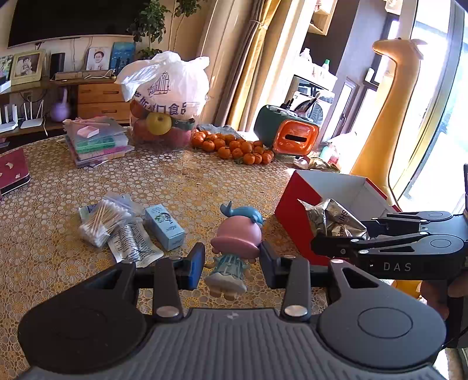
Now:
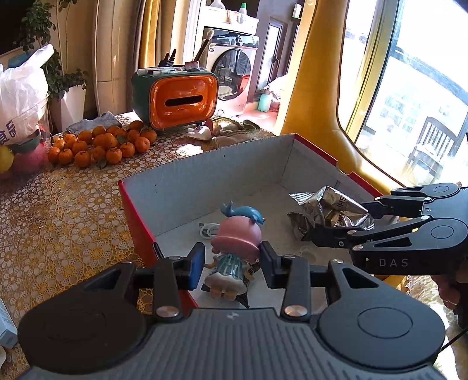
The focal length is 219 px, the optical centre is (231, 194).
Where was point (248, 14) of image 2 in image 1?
[329, 70]
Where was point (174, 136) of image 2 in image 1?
[283, 161]
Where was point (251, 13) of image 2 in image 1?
[332, 71]
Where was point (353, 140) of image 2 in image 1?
[396, 197]
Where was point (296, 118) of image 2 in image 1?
[361, 171]
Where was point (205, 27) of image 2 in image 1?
[294, 75]
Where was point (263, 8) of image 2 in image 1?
[342, 68]
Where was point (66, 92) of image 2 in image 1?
hidden
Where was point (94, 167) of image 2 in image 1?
[231, 161]
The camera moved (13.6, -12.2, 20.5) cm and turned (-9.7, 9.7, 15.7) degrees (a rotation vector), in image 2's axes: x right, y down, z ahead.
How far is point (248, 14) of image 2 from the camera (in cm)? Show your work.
Match in image 1: (329, 70)
Lens distortion: too large to triangulate
Depth by eye ≈ 150.9 cm
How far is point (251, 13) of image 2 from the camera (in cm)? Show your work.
Match in image 1: (332, 71)
Lens distortion: too large to triangulate
Depth by eye ≈ 150.2 cm
